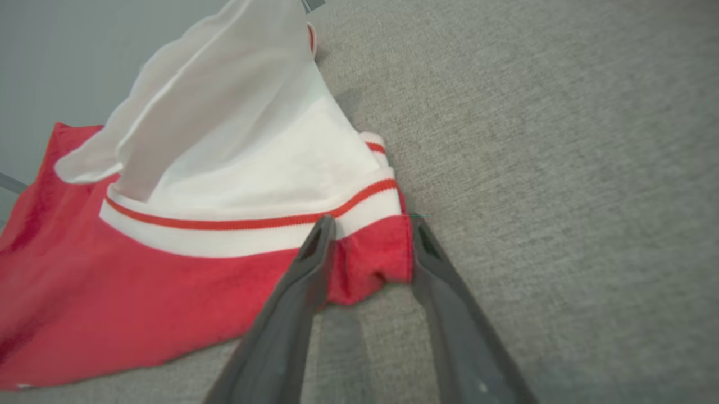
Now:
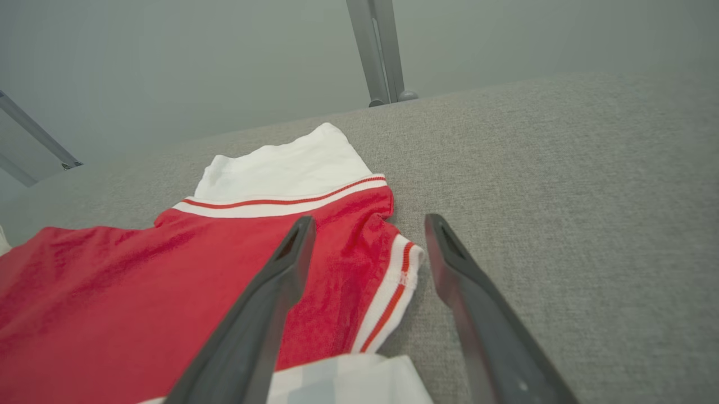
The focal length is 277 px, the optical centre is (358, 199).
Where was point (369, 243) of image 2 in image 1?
moved
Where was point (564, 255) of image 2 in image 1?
[431, 40]
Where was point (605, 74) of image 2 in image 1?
out of view
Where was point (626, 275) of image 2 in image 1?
[480, 30]
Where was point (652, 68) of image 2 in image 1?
out of view
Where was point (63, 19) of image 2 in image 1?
out of view
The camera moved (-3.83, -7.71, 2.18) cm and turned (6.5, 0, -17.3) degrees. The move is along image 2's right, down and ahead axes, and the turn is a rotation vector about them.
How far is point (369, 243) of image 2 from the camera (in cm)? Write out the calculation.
Match in image 1: it moved, so can't triangulate
Depth ~ 14.3 cm
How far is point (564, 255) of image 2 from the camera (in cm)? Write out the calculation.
Match in image 1: (431, 40)
Lens distortion: small
Without the rotation = (431, 40) rotated by (-6.5, 0, 17.3) degrees = (465, 106)
Shift in y = 106 - 255 = -149 px
Pixels from centre = 106 - 199 = -93 px
Depth = (focal length * move down - pixels from centre * move ahead) / shift = (277 * (-7.71) - (-93) * 2.18) / (-149) = (-2135.67 - (-202.74)) / (-149) = -1932.93 / (-149) = 13.0 cm
